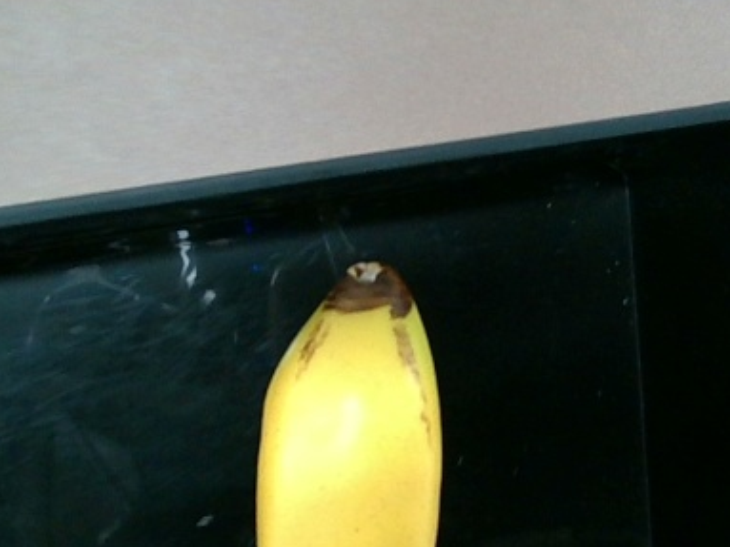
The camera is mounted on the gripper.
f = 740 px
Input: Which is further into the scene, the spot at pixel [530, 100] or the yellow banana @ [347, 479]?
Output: Farther: the spot at pixel [530, 100]
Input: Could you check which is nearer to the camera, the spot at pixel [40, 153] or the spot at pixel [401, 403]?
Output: The spot at pixel [401, 403] sits closer.
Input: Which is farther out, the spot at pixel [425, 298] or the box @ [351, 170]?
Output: That's the spot at pixel [425, 298].
